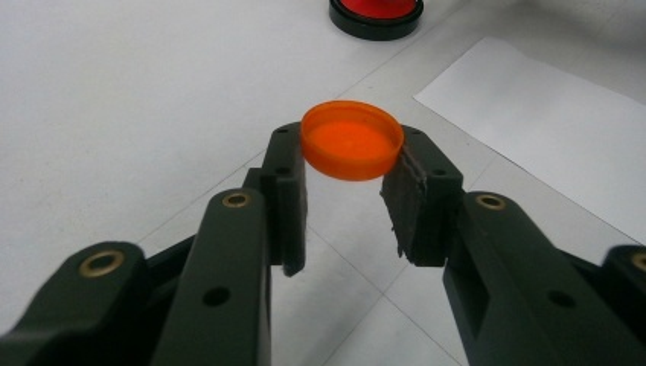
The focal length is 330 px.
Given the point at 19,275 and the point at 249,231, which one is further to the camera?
the point at 19,275

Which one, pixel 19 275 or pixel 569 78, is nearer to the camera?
pixel 19 275

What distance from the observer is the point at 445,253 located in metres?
0.087

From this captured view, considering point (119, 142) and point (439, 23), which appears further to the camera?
point (439, 23)

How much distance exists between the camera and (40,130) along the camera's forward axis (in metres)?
0.176

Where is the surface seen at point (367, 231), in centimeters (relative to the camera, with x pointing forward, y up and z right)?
(15.5, -2.2, 2.1)

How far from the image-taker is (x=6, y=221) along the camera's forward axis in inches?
5.80

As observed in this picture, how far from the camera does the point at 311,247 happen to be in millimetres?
149

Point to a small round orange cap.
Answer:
(352, 139)

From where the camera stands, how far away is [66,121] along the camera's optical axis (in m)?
0.180

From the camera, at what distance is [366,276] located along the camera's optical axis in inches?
5.65

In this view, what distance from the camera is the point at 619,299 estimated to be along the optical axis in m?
0.060

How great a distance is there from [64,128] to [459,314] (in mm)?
208

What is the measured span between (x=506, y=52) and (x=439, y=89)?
70 millimetres

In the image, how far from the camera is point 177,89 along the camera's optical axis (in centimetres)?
19.8

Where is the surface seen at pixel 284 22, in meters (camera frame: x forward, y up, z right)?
(0.240, 0.117, -0.028)

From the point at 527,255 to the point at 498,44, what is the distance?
9.04 inches

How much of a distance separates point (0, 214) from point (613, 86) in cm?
35.7
